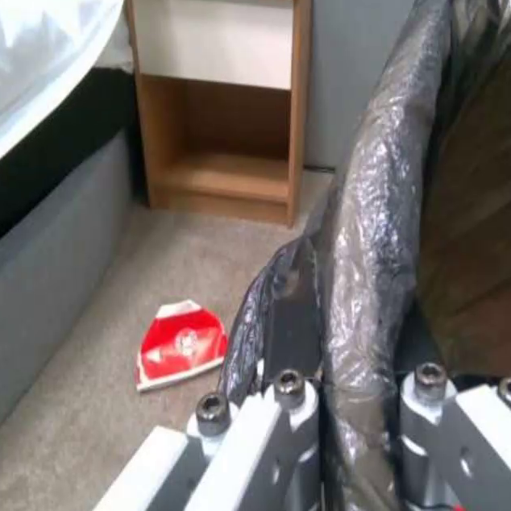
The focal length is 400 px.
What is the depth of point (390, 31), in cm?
111.3
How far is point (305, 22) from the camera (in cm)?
91.0
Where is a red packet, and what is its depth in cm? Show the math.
Position in the image: (184, 342)
Edge pixels: (138, 354), (222, 327)
Size in the image = sqrt((222 - 138)^2 + (354 - 327)^2) = 88 px
Physical size ≈ 14.6 cm
Depth = focal length * physical size / size in the image = 400 * 14.6 / 88 = 66.4 cm
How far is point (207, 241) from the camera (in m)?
0.977
